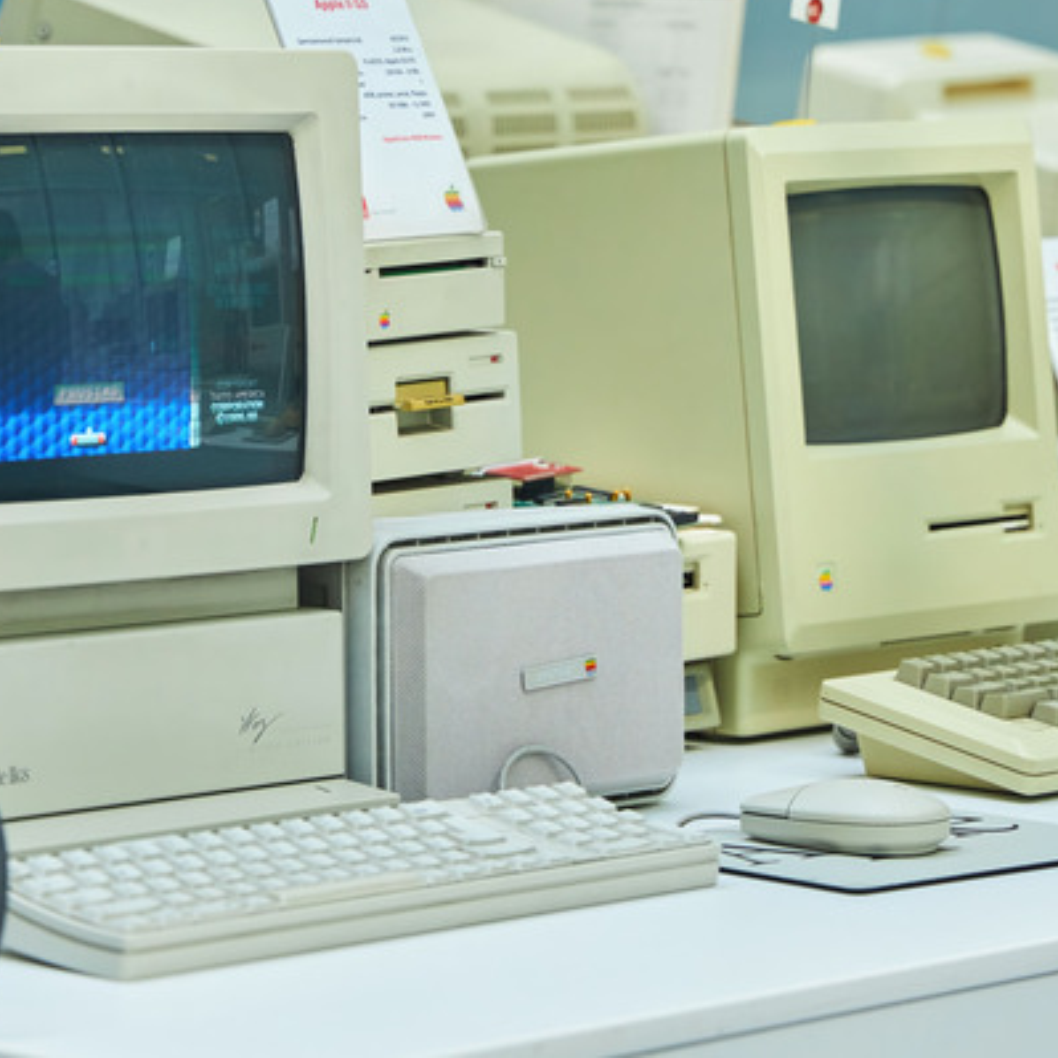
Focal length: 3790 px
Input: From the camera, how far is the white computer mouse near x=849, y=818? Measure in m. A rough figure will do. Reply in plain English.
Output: The depth of the white computer mouse near x=849, y=818 is 1.86 m.
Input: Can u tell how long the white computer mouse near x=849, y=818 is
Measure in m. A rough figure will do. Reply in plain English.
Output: Lengthwise, the white computer mouse near x=849, y=818 comes in at around 0.10 m.
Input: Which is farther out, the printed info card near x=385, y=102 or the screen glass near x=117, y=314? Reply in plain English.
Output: Seen from the camera, of the printed info card near x=385, y=102 and the screen glass near x=117, y=314 the further one is the printed info card.
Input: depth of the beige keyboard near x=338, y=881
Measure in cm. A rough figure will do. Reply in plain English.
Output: The distance between the lens and the beige keyboard near x=338, y=881 is 171 cm.
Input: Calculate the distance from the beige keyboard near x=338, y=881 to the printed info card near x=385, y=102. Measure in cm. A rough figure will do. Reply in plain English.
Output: The segment joining the beige keyboard near x=338, y=881 and the printed info card near x=385, y=102 has a length of 60 cm.
